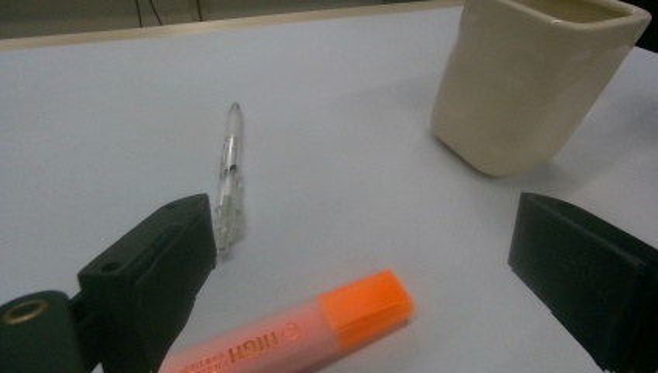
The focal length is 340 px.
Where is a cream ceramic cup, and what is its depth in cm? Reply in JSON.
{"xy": [540, 52], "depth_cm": 17.7}
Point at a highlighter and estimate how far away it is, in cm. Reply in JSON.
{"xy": [289, 342], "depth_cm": 13.7}
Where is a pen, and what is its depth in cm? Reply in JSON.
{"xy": [227, 219], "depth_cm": 18.7}
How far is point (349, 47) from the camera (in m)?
0.397
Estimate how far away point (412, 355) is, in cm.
15.2
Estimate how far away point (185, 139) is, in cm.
24.8
